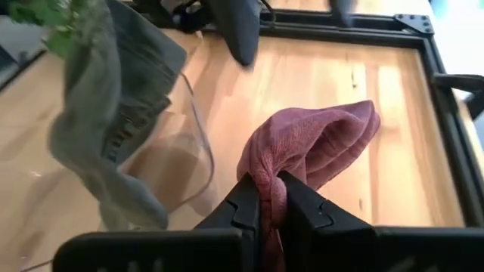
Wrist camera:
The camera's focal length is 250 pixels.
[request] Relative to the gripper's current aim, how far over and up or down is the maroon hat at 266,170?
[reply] 0.3 cm to the left; 1.3 cm up
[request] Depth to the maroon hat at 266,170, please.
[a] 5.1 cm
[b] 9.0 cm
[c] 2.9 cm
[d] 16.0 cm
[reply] b
